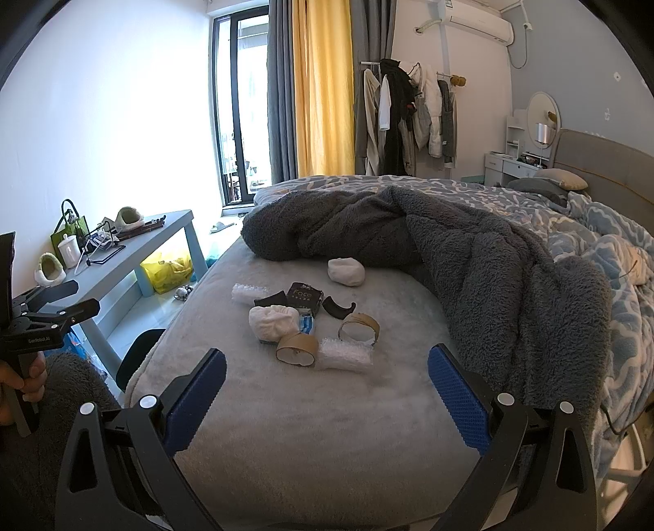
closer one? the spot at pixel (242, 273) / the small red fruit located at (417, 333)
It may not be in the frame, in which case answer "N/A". N/A
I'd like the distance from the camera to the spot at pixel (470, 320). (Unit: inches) 10.5
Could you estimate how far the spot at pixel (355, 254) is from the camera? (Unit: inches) 19.4
